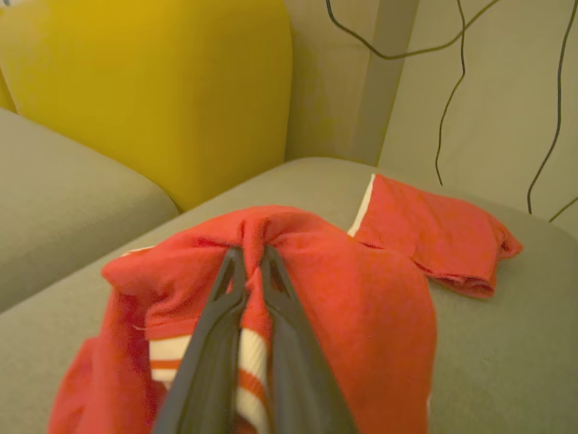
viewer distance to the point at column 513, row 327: 0.28 m
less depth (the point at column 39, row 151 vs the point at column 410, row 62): the point at column 39, row 151
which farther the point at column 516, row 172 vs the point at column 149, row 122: the point at column 516, row 172
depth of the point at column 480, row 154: 0.73 m
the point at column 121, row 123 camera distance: 0.60 m
